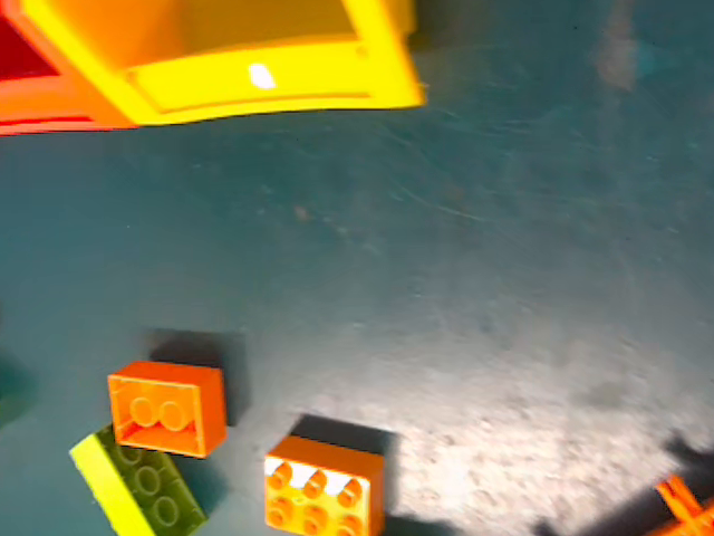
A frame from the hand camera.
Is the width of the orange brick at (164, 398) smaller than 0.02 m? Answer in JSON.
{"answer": false}
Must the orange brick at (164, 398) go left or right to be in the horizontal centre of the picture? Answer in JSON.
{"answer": "right"}
